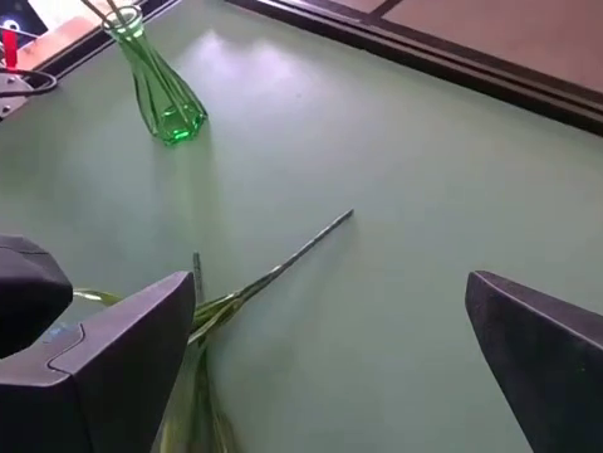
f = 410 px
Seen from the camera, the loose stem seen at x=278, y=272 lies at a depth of 13.2 inches.
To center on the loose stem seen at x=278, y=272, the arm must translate left.
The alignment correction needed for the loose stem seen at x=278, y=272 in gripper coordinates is 1.2 inches to the left and 4.0 inches down.
